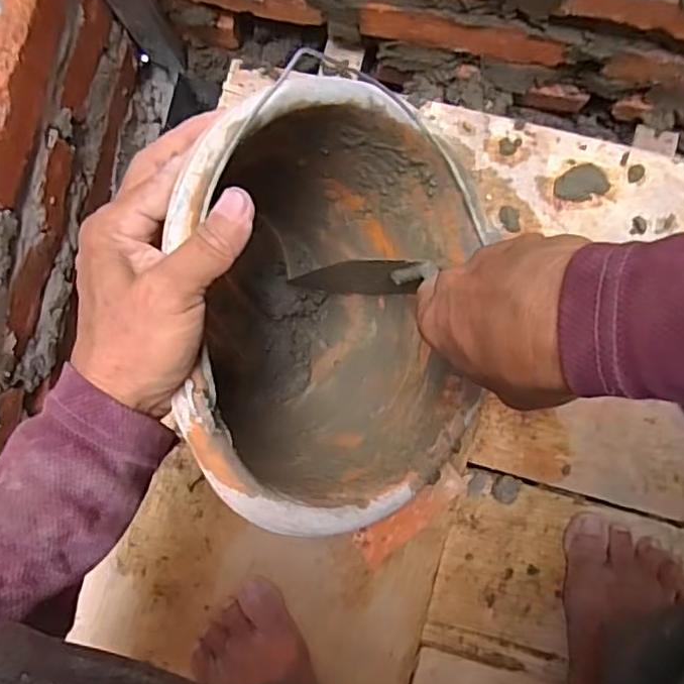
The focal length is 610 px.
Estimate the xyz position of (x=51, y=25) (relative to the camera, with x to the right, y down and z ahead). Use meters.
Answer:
(-0.220, -0.240, 0.446)

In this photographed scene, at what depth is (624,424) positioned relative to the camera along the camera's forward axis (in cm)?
51.8

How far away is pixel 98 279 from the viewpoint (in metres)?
0.262

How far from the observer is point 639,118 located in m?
0.548

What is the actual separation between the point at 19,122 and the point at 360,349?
308mm

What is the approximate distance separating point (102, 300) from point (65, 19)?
0.330 m

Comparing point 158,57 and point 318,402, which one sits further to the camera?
point 158,57

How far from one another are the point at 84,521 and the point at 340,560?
294 millimetres

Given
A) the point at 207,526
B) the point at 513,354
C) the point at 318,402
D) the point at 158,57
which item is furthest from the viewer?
the point at 158,57

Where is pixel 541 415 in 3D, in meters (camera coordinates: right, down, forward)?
(0.169, 0.062, 0.524)

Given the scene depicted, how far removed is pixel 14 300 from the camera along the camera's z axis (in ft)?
1.559

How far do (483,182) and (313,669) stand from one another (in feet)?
1.446

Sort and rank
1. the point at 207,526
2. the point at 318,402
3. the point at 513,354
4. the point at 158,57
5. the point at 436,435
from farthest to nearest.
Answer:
the point at 158,57 > the point at 207,526 > the point at 318,402 > the point at 436,435 > the point at 513,354

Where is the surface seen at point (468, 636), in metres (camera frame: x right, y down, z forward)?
(0.105, 0.246, 0.519)

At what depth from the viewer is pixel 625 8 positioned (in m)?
0.420

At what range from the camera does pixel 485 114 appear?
21.31 inches

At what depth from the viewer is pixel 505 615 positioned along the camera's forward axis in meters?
0.519

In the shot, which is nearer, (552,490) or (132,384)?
(132,384)

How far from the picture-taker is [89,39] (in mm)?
501

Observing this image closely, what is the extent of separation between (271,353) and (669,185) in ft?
1.217

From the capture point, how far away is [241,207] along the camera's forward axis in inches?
10.62

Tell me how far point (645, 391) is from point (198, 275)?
18.2cm

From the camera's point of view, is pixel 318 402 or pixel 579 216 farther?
pixel 579 216
